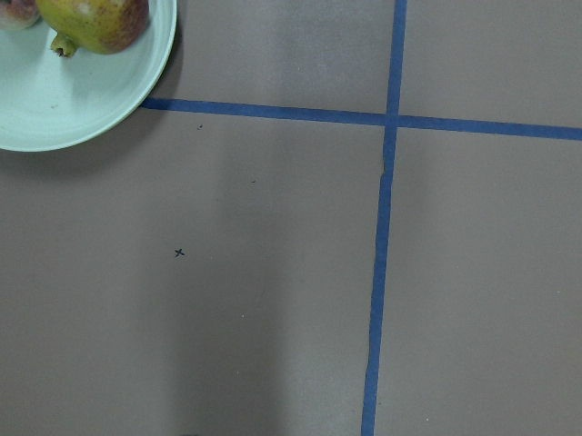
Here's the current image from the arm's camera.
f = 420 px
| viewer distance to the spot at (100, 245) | 36 cm |
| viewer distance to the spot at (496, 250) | 34 cm |
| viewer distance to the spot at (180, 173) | 36 cm |
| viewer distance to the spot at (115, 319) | 35 cm |
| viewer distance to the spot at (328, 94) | 36 cm |
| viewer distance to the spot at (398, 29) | 36 cm |
